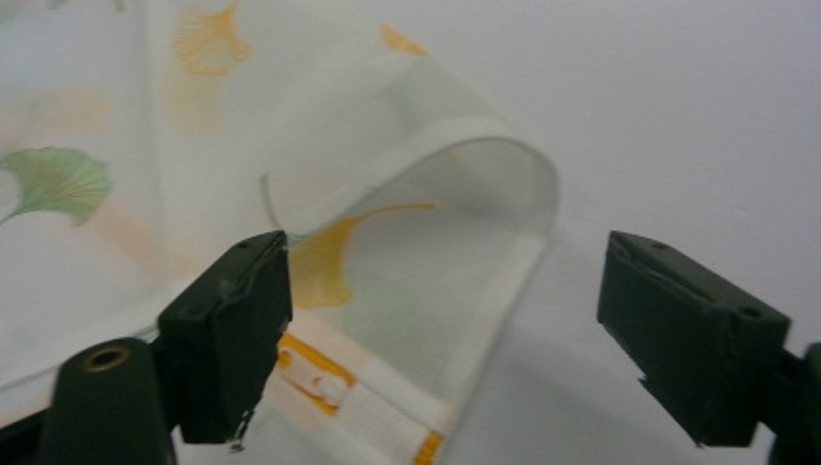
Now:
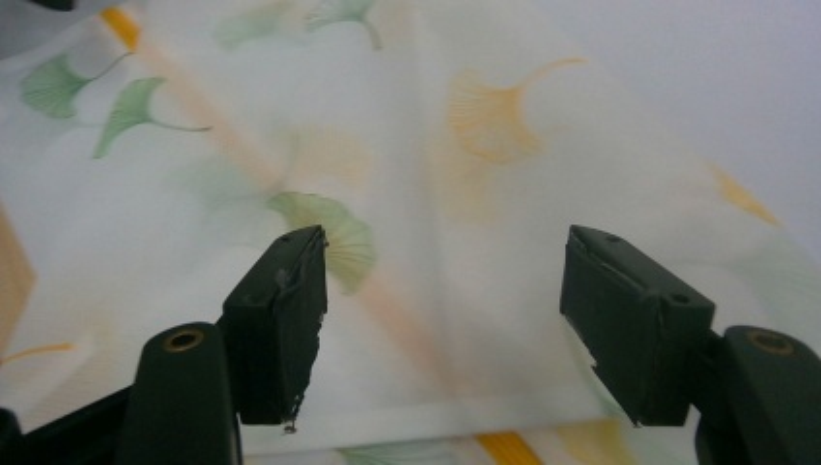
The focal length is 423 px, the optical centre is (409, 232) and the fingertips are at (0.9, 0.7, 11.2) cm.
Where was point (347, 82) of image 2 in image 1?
[89, 45]
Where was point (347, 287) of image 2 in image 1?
[79, 219]
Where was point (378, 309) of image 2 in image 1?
[111, 230]
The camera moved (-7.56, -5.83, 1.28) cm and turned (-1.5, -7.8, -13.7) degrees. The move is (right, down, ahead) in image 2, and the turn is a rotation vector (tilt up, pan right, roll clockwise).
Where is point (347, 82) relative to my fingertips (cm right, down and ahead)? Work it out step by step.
Match in image 1: (89, 45)
Lens distortion: small
With the camera's turn undone = (89, 45) rotated by (1.5, 7.8, 13.7) degrees = (217, -12)
Parallax in x = 217 − 347 = -130 px
Pixels from centre = 217 − 409 = -192 px
Depth = (focal length × move right − pixels from centre × move ahead) / parallax = (423 × (-7.56) − (-192) × 1.28) / (-130) = (-3197.88 − (-245.76)) / (-130) = -2952.12 / (-130) = 22.7 cm
Right of the camera = (x − centre x) × depth / focal length = (347 − 409) × 22.7 / 423 = -3.3 cm
Down from the camera = (y − centre y) × depth / focal length = (82 − 232) × 22.7 / 423 = -8.0 cm
Offset = (right, down, depth) − fingertips = (-3.3, -8.0, 22.7) − (0.9, 0.7, 11.2) = (-4.2, -8.7, 11.5) cm
Between the fingers? no
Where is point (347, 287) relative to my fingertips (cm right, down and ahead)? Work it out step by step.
Match in image 1: (79, 219)
Lens distortion: small
With the camera's turn undone = (79, 219) rotated by (1.5, 7.8, 13.7) degrees = (174, 145)
Parallax in x = 174 − 347 = -173 px
Pixels from centre = 174 − 409 = -235 px
Depth = (focal length × move right − pixels from centre × move ahead) / parallax = (423 × (-7.56) − (-235) × 1.28) / (-173) = (-3197.88 − (-300.8)) / (-173) = -2897.08 / (-173) = 16.7 cm
Right of the camera = (x − centre x) × depth / focal length = (347 − 409) × 16.7 / 423 = -2.4 cm
Down from the camera = (y − centre y) × depth / focal length = (287 − 232) × 16.7 / 423 = 2.2 cm
Offset = (right, down, depth) − fingertips = (-2.4, 2.2, 16.7) − (0.9, 0.7, 11.2) = (-3.3, 1.5, 5.5) cm
Between the fingers? no
